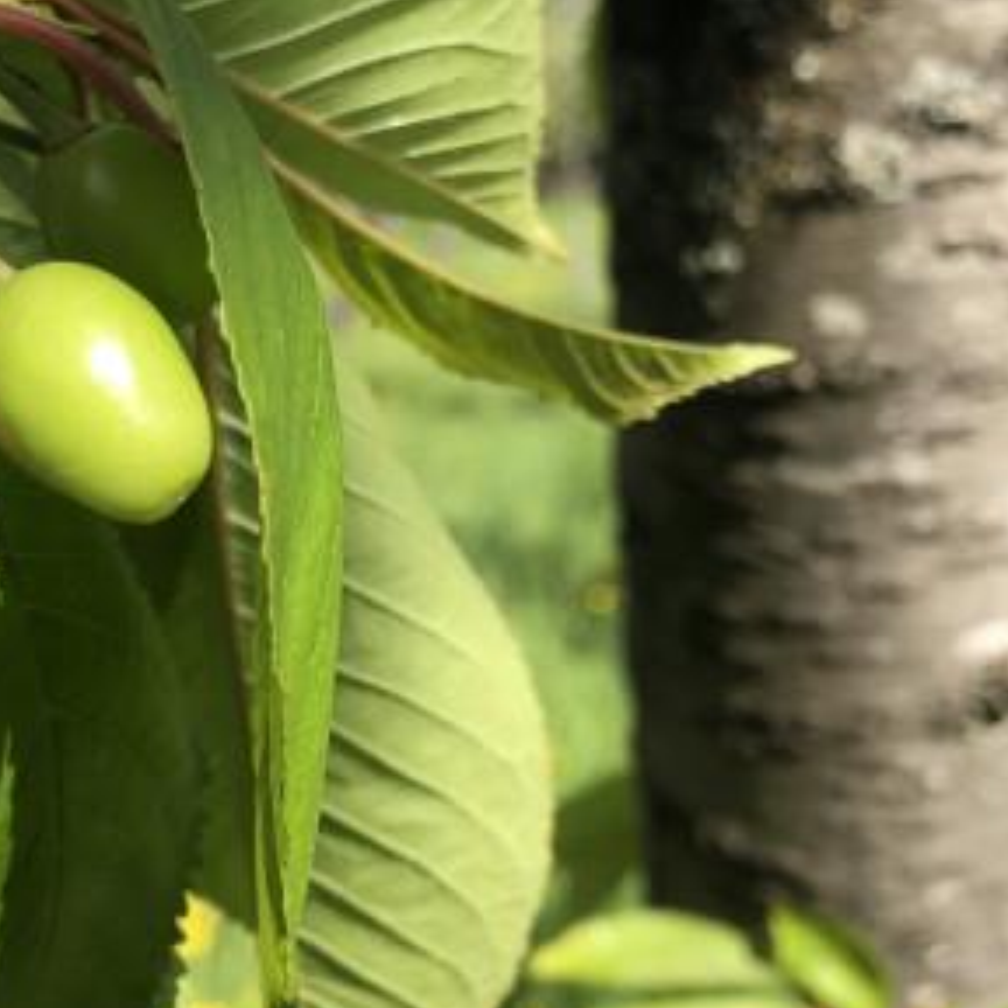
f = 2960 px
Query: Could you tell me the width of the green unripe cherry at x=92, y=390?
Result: Roughly 0.9 cm.
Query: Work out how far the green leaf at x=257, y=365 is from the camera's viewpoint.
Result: Roughly 11.3 cm.
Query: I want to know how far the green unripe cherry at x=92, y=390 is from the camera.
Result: Roughly 12.6 cm.
